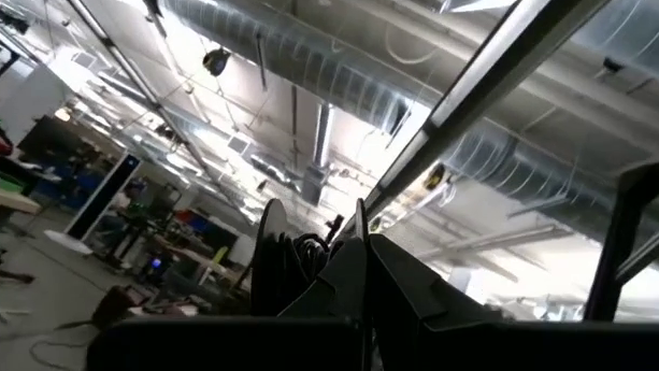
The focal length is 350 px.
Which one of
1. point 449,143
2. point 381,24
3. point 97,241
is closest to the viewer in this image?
point 449,143

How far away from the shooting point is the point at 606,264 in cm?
64.6

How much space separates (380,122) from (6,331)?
3135mm

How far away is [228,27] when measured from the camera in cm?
271.5

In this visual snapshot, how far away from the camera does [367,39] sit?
2.572 metres

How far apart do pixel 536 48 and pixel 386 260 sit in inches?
54.50

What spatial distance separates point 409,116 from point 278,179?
137.75 inches

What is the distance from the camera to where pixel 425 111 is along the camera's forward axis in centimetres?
255.5

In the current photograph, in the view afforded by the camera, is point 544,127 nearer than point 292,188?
Yes

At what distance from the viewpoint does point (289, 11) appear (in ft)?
8.954

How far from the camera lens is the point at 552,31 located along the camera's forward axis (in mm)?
1099

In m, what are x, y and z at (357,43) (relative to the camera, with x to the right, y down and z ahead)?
(0.213, -1.082, 2.660)

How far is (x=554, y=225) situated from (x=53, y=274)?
5.307m

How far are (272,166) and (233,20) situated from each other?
3.196m

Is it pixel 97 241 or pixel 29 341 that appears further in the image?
pixel 97 241

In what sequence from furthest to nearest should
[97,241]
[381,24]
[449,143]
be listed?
[97,241] > [381,24] > [449,143]

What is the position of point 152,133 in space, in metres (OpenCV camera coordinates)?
(-2.864, -0.833, 5.606)

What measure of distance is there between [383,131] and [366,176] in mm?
1894

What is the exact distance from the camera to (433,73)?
2524 millimetres

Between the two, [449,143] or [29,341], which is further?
[29,341]

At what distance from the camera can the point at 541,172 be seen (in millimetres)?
2534

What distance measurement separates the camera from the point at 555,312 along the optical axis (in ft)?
16.021

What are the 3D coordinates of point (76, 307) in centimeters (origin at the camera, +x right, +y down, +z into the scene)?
(-250.8, 120.6, 341.0)
